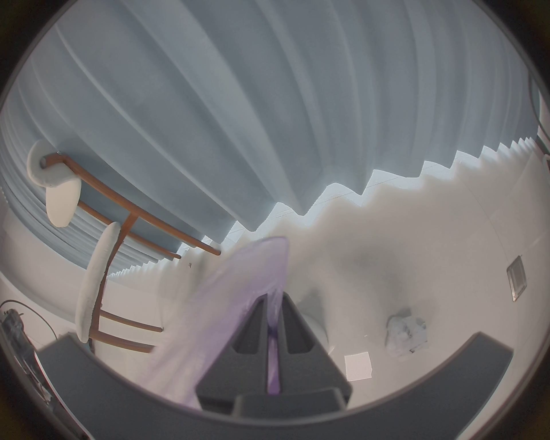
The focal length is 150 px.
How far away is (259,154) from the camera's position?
1.179ft

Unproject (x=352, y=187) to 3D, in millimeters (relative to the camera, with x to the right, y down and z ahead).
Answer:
(263, -111, 463)

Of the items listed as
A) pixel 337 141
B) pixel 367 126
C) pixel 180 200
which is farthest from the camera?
pixel 180 200

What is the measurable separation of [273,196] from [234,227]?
0.862ft

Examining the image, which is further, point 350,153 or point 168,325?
point 168,325

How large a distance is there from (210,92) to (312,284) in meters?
0.548

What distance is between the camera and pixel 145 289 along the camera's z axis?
2.615 feet

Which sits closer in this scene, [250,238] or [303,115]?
[303,115]

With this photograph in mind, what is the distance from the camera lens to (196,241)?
55.6cm

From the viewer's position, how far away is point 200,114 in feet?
0.926

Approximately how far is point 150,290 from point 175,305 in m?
0.392

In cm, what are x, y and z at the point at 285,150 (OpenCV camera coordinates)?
(2.7, -16.8, 33.8)

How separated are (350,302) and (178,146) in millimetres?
582

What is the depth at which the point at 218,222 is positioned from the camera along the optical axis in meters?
0.579

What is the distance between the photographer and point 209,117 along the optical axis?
0.299 m

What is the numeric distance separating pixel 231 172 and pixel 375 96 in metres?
0.431

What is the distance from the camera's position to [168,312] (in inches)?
23.38

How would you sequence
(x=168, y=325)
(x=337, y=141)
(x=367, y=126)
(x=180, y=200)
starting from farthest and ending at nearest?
(x=168, y=325), (x=180, y=200), (x=337, y=141), (x=367, y=126)

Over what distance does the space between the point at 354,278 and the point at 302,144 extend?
39.0 cm

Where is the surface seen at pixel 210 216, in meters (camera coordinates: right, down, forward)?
(-0.244, -0.013, 0.545)

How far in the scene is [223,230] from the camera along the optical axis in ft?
2.008

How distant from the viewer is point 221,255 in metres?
0.633

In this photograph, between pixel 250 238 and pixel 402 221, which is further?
pixel 250 238
